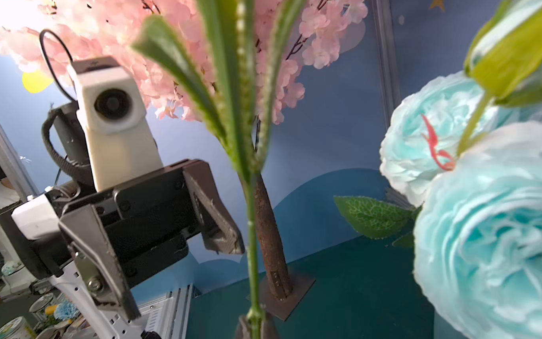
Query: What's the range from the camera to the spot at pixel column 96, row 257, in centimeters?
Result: The camera is 13.6 centimeters from the spot at pixel column 96, row 257.
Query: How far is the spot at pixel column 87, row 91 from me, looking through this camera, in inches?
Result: Maybe 5.8 inches.
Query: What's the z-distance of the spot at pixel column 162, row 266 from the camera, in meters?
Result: Estimated at 0.191 meters.
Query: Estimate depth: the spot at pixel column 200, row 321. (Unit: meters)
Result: About 0.713 meters.
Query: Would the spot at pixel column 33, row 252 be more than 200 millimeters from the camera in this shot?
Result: Yes.
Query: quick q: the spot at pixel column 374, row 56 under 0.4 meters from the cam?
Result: No.
